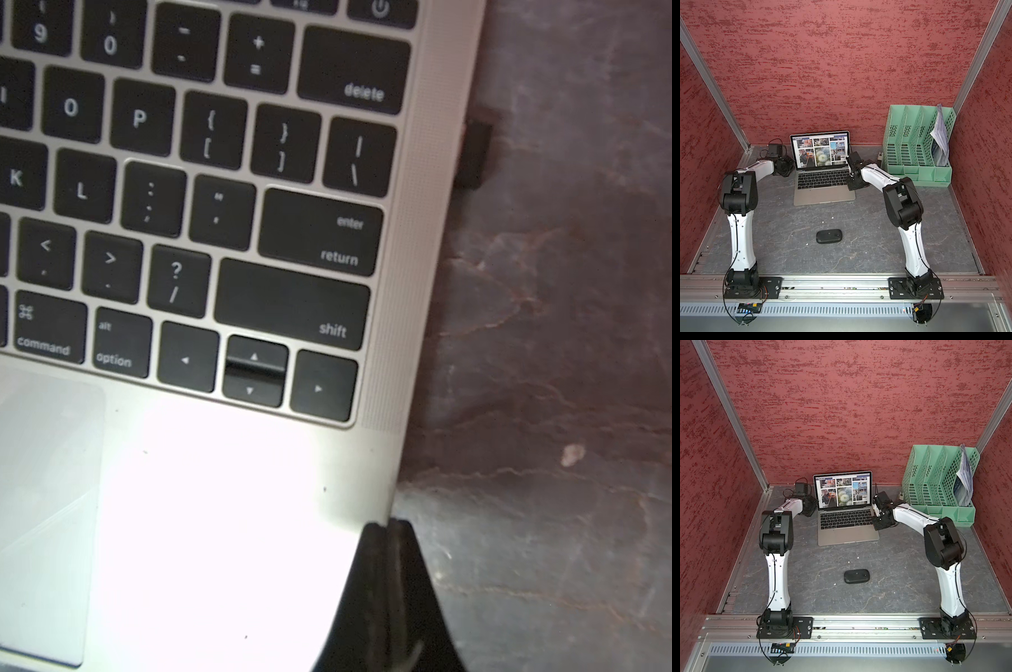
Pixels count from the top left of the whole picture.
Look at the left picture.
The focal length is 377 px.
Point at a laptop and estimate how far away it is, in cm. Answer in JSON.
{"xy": [202, 494], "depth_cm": 10.4}
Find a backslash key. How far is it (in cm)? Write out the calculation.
Position in the image: (358, 161)
Edge pixels: (326, 151), (391, 162)
Span in pixels = √((391 - 326)² + (162 - 151)²) = 66 px
Physical span ≈ 1.6 cm
Depth = focal length × physical span / span in pixels = 377 × 1.6 / 66 = 9.1 cm
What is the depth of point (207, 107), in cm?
8.9
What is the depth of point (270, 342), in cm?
9.6
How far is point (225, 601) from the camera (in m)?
0.109
